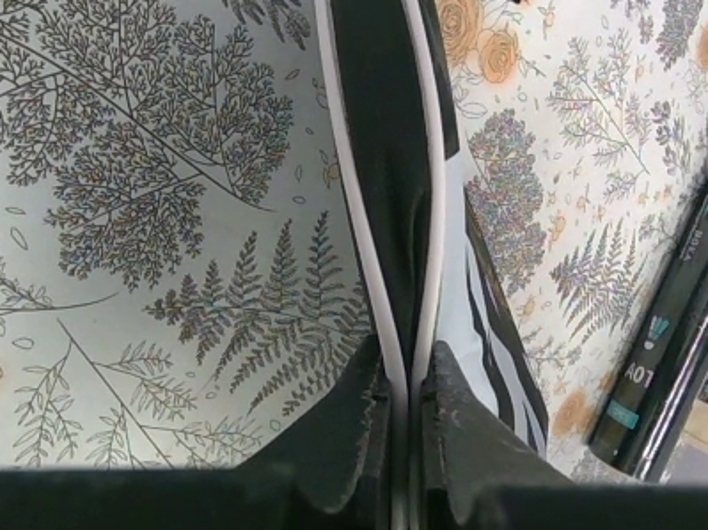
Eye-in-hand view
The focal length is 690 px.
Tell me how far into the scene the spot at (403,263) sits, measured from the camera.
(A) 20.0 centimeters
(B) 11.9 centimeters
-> B
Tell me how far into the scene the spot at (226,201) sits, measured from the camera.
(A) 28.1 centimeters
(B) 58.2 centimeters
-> A
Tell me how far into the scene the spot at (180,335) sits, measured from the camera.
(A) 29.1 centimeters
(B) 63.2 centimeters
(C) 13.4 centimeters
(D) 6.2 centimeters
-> A
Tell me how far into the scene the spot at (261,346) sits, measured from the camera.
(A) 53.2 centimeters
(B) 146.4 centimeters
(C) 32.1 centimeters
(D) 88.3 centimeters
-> C
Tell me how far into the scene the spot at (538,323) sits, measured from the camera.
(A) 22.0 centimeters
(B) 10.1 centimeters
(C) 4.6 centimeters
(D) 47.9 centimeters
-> D
